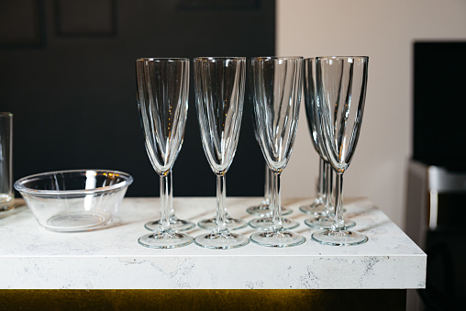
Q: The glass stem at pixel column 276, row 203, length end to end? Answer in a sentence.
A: The estimate for the length of the glass stem at pixel column 276, row 203 is 6.5 centimeters.
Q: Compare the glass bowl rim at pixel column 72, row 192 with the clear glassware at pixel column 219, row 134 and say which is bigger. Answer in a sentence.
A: For the glass bowl rim at pixel column 72, row 192 versus the clear glassware at pixel column 219, row 134, the larger object is the clear glassware.
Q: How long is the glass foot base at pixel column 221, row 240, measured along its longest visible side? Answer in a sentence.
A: In real life, the glass foot base at pixel column 221, row 240 is about 5.9 centimeters long.
